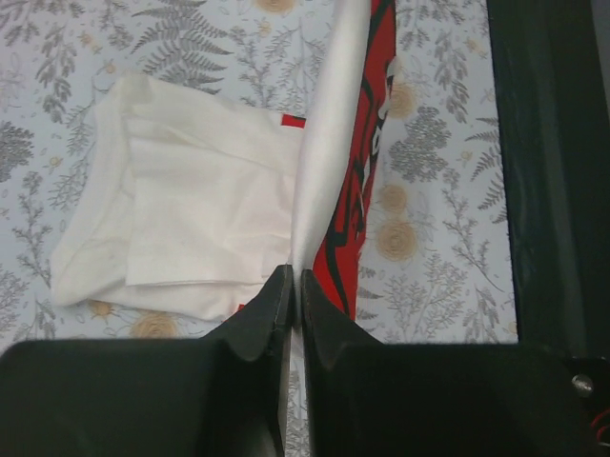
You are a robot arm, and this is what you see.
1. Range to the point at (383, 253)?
35.5 cm
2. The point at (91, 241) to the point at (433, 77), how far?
37.7 cm
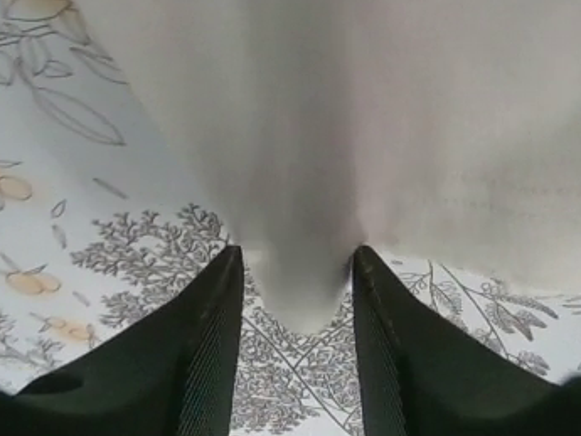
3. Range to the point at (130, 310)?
19.7 cm
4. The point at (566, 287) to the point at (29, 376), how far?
18.3 cm
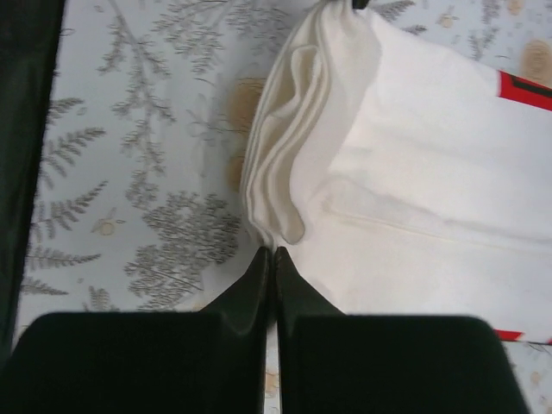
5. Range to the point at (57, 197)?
18.9 cm
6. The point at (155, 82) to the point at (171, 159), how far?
4.5 cm
